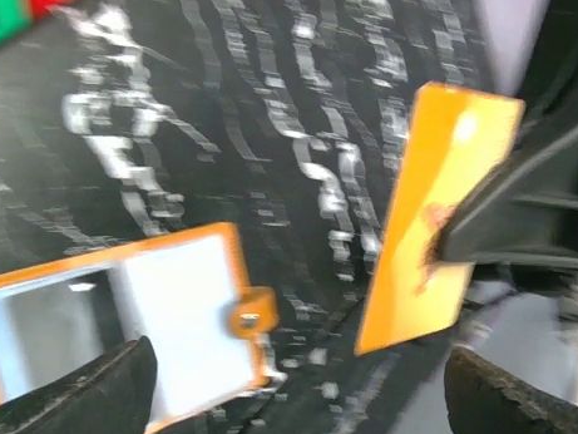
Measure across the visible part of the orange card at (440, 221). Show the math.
True size ≈ 8.4 cm
Edge pixels: (413, 338), (472, 90)
Size in the image = √((472 - 413)² + (338 - 90)²) = 255 px
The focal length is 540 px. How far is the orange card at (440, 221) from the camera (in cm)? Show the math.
Depth = focal length · true size / size in the image = 540 · 8.4 / 255 = 17.8 cm
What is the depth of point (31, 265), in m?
0.255
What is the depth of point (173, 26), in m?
0.317
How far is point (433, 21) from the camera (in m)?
0.549
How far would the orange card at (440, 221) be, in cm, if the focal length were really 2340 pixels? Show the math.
Depth = focal length · true size / size in the image = 2340 · 8.4 / 255 = 77.1 cm
